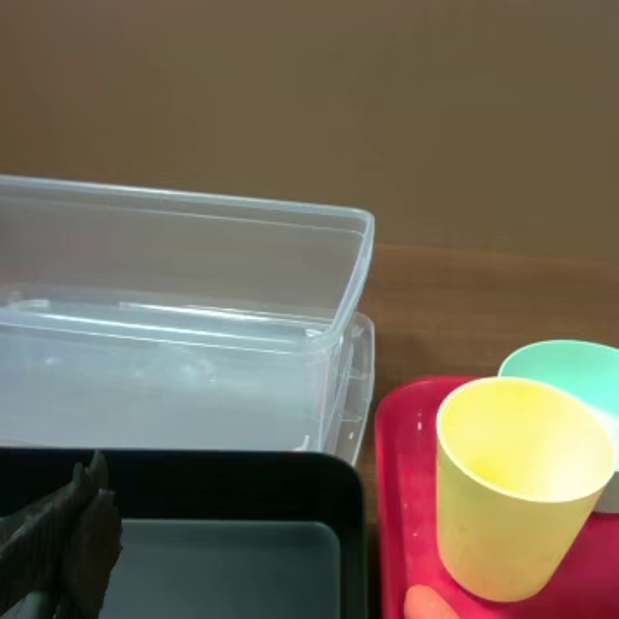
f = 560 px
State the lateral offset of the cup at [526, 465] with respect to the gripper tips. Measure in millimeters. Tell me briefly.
About 71 mm right, I think.
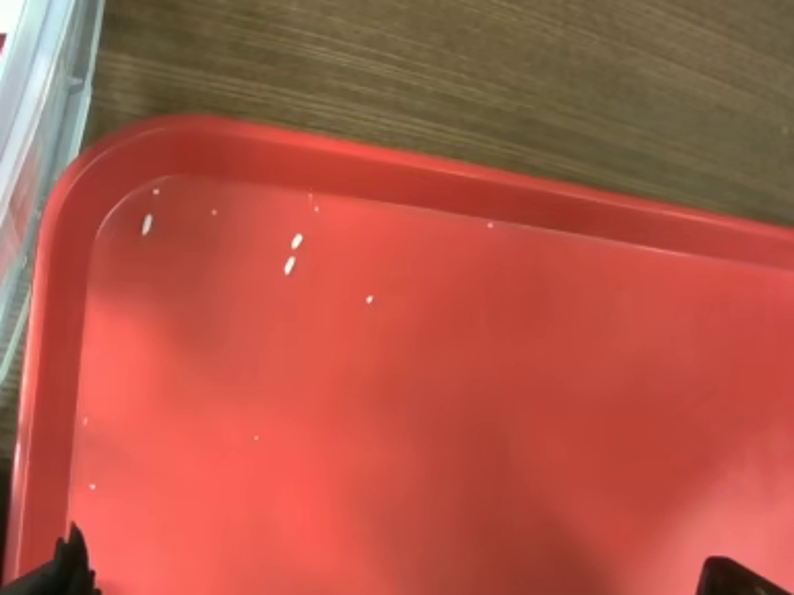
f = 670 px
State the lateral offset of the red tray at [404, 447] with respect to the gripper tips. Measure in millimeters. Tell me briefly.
About 3 mm right, I think.
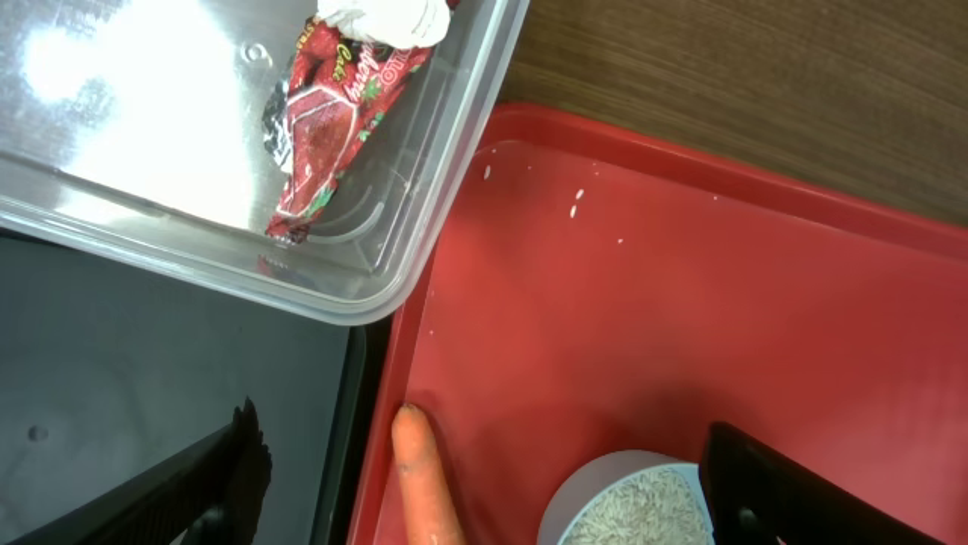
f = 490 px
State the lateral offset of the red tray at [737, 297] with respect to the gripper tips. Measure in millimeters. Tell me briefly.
About 142 mm right, I think.
